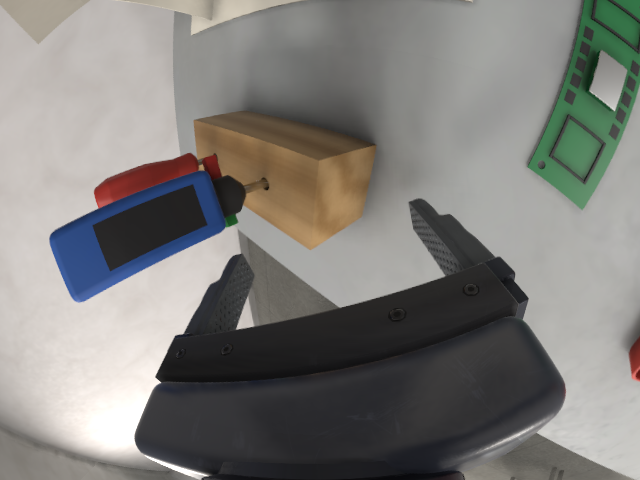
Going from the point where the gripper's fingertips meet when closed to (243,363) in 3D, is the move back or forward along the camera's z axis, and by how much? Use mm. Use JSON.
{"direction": "back", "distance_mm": 96}

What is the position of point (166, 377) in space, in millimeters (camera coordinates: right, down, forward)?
(-50, 45, 61)

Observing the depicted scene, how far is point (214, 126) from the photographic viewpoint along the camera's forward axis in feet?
0.674

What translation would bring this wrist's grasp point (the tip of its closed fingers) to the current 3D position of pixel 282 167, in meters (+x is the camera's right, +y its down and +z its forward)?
(-0.030, -0.051, 0.010)

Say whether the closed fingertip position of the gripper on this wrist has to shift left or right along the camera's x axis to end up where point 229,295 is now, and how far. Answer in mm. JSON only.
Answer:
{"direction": "left", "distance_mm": 54}

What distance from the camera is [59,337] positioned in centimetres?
107.2

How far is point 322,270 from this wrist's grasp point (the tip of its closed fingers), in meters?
0.154

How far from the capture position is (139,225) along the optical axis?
0.108 meters

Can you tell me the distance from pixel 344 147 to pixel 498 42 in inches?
5.24

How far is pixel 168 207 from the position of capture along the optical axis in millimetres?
120

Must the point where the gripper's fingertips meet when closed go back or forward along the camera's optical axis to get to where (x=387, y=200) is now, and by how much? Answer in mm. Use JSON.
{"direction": "forward", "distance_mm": 46}

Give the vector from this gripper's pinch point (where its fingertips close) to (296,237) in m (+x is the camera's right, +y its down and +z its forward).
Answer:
(-0.022, -0.003, 0.034)

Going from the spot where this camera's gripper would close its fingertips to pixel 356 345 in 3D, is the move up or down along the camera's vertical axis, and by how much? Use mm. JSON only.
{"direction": "down", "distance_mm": 24}

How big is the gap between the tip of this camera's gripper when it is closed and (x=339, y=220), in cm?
4.6

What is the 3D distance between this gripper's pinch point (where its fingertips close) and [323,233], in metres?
0.032

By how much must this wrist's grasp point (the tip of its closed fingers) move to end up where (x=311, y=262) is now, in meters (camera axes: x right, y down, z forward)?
(-0.015, 0.028, 0.158)

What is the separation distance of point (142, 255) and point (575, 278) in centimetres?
28.0

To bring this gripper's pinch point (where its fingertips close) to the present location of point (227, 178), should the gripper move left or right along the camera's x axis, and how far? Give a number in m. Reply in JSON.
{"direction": "left", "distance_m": 0.067}

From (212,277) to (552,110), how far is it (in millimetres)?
2538

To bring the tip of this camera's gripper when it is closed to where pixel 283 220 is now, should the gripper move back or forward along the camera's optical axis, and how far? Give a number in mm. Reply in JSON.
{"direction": "forward", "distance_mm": 36}
